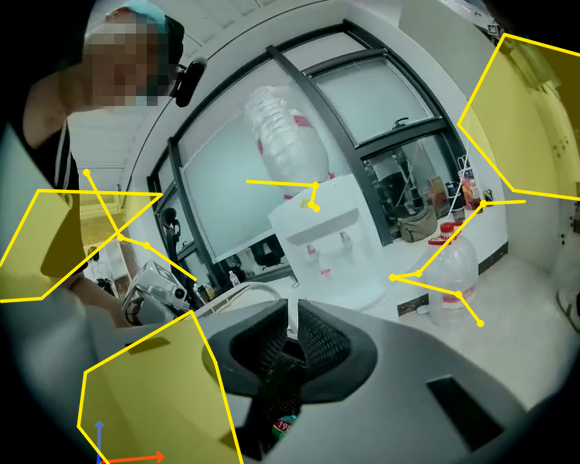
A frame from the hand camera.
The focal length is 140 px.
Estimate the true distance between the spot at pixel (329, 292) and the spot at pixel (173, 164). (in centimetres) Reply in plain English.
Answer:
Straight-line distance, the spot at pixel (329, 292) to the spot at pixel (173, 164): 213.0 centimetres.
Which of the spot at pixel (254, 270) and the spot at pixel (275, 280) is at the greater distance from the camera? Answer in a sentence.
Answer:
Depth comparison of the spot at pixel (254, 270) and the spot at pixel (275, 280): the farther is the spot at pixel (254, 270).
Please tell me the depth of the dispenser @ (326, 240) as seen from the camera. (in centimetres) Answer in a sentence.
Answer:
Relative to the camera, the dispenser @ (326, 240) sits at a depth of 44.5 centimetres.
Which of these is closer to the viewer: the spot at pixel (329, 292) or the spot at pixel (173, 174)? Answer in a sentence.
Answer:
The nearer to the camera, of the spot at pixel (329, 292) and the spot at pixel (173, 174), is the spot at pixel (329, 292).
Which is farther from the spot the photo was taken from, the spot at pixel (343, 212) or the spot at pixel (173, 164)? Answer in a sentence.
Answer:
Depth comparison of the spot at pixel (343, 212) and the spot at pixel (173, 164): the farther is the spot at pixel (173, 164).
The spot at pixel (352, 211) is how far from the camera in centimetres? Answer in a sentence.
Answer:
The camera is separated from the spot at pixel (352, 211) by 37.4 centimetres.
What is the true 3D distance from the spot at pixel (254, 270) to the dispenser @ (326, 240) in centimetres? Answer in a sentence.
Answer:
Measured in 3D, the distance from the spot at pixel (254, 270) to the dispenser @ (326, 240) is 113.9 centimetres.
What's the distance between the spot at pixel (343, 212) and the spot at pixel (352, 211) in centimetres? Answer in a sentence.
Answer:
A straight line from the spot at pixel (343, 212) to the spot at pixel (352, 211) would be 2.7 centimetres long.
